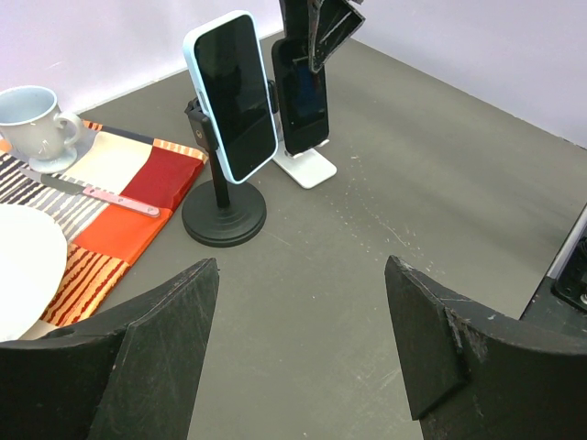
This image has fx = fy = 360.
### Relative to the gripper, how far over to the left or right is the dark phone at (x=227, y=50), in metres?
Left by 0.063 m

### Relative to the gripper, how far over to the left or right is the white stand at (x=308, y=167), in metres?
Right by 0.012 m

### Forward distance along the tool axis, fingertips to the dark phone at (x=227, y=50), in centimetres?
Approx. 22.0 cm

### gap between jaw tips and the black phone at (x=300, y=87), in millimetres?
Approx. 362 mm

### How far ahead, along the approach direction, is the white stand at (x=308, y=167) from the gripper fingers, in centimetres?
Approx. 33.5 cm

